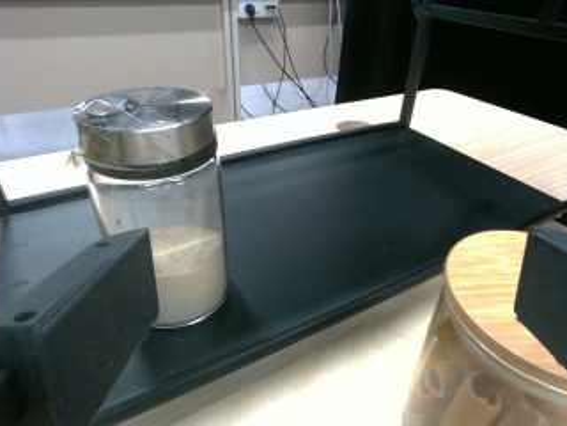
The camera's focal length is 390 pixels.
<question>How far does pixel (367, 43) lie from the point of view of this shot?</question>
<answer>The z-distance from the camera to pixel (367, 43) is 128.8 cm.</answer>
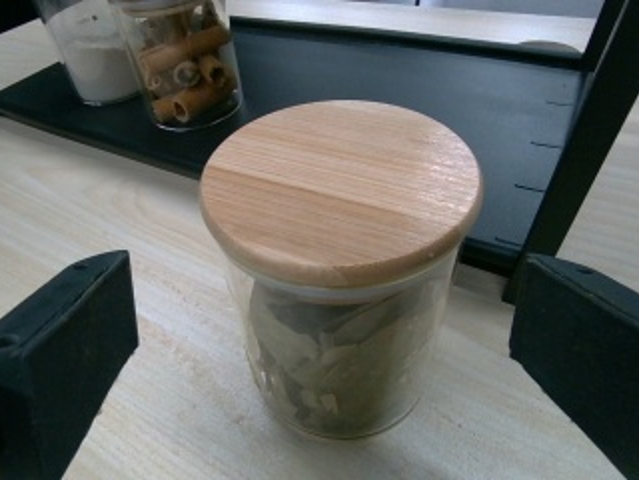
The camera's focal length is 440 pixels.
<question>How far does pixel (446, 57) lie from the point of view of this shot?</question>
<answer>The z-distance from the camera to pixel (446, 57) is 30.7 cm.</answer>
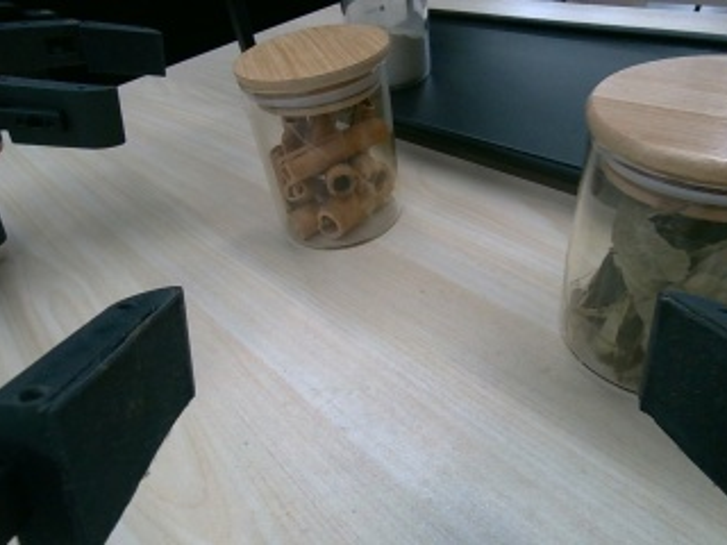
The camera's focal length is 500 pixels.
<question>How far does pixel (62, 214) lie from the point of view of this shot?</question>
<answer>The z-distance from the camera to pixel (62, 214) is 30.0 cm.</answer>
